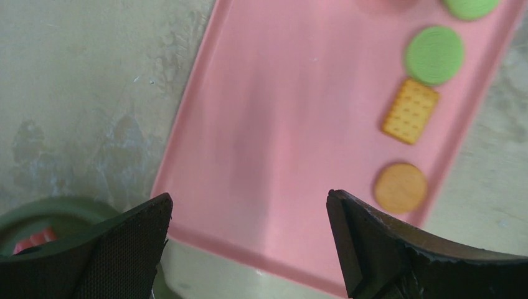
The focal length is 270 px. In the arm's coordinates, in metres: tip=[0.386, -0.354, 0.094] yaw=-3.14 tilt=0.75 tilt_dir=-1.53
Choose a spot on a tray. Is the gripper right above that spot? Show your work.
Tray: at (278, 140)
Going straight down, the gripper lands at: (262, 173)
Error right in the picture: about 0.013 m
Error up in the picture: about 0.028 m
Picture right, in the arm's axes = (cos(yaw), sin(yaw)) = (cos(-3.14), sin(-3.14)) = (-1.000, -0.002)
Picture up, in the arm's axes = (-sin(yaw), cos(yaw)) = (0.002, -1.000)
Move = error right * picture right + error up * picture up = 0.013 * (-1.000, -0.002) + 0.028 * (0.002, -1.000) = (-0.013, -0.028) m
New position = tip + move = (0.386, -0.354) + (-0.013, -0.028) = (0.373, -0.382) m
Distance to move = sqrt((-0.013)^2 + (-0.028)^2) = 0.031 m
Lined up (within 0.02 m)? 0.031 >= 0.02, so no
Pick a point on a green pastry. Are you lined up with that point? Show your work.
Green pastry: at (435, 50)
Going straight down, the gripper lands at: (262, 173)
Error right in the picture: about 0.138 m
Error up in the picture: about 0.101 m
Picture right, in the arm's axes = (cos(yaw), sin(yaw)) = (cos(-3.14), sin(-3.14)) = (-1.000, -0.002)
Picture up, in the arm's axes = (-sin(yaw), cos(yaw)) = (0.002, -1.000)
Move = error right * picture right + error up * picture up = 0.138 * (-1.000, -0.002) + 0.101 * (0.002, -1.000) = (-0.138, -0.101) m
New position = tip + move = (0.386, -0.354) + (-0.138, -0.101) = (0.248, -0.455) m
Distance to move = sqrt((-0.138)^2 + (-0.101)^2) = 0.171 m
Lined up (within 0.02 m)? 0.171 >= 0.02, so no
